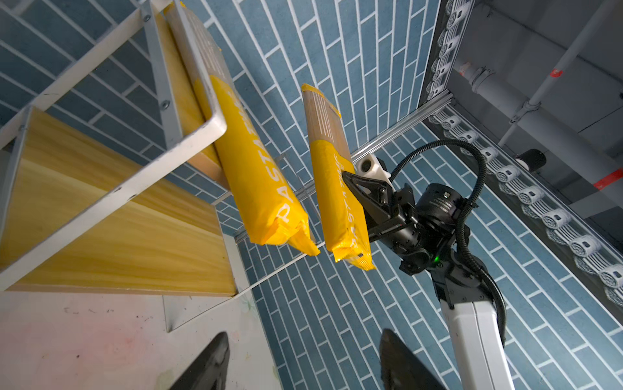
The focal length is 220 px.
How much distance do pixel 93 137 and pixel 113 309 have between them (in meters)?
0.299

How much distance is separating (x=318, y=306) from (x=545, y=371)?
0.580 meters

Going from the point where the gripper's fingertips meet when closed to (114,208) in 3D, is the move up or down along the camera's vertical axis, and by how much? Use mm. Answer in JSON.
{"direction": "up", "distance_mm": 54}

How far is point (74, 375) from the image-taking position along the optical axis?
0.285 meters

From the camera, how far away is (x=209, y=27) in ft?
1.185

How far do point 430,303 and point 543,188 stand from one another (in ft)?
1.442

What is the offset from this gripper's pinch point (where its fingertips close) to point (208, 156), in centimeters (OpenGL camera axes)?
(-6.4, 8.7, -5.5)

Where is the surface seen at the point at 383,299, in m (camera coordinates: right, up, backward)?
(0.252, -0.252, -0.685)

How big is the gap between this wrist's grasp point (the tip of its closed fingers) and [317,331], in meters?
0.710

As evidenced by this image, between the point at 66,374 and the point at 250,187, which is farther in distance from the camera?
the point at 66,374

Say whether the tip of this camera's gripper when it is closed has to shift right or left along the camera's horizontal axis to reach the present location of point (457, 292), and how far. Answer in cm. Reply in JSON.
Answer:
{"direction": "right", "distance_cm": 22.0}

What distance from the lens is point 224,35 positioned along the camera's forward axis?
0.379 meters

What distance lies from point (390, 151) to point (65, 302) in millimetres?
896

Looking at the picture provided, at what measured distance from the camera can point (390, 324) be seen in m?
0.659

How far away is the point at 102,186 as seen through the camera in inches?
10.62

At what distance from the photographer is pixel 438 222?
328 mm

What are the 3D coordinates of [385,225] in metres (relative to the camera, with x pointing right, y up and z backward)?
(0.109, -0.016, -0.290)

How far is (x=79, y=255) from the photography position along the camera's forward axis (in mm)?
212

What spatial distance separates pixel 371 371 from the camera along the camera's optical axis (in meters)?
0.643

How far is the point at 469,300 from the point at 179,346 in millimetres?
512

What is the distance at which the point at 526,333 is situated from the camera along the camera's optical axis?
550 millimetres

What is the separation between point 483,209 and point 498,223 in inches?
1.95

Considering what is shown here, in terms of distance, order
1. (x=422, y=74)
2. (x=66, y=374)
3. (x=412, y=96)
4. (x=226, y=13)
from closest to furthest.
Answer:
(x=66, y=374) < (x=226, y=13) < (x=422, y=74) < (x=412, y=96)

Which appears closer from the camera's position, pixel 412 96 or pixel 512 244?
pixel 512 244

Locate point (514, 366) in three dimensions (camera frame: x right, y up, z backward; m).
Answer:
(0.527, -0.353, -0.540)

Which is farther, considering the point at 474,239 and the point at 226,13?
the point at 474,239

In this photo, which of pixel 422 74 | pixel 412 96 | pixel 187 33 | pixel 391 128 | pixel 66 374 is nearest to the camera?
pixel 187 33
